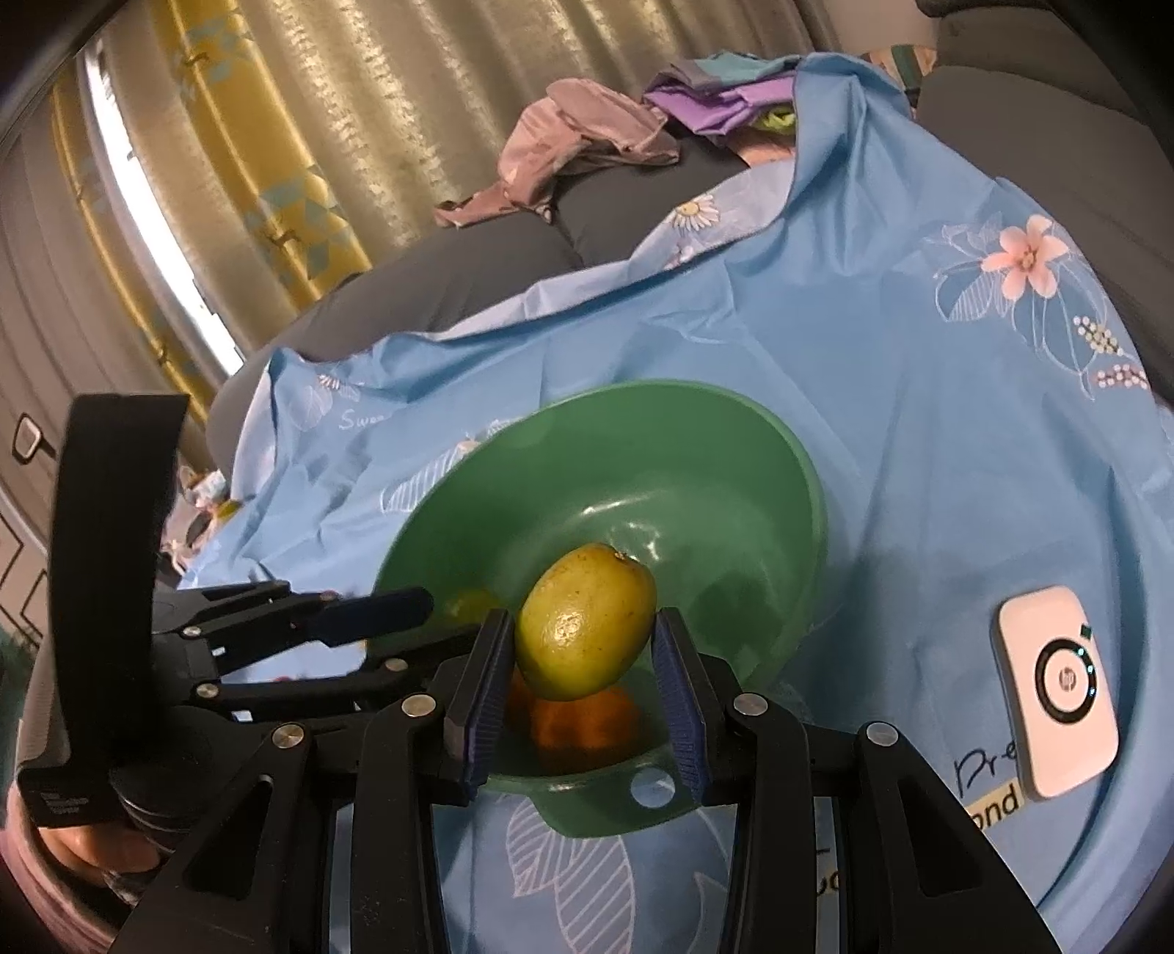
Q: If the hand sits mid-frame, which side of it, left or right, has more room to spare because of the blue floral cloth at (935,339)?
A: Left.
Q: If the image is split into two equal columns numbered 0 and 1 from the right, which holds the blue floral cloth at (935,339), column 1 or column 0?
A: Column 0.
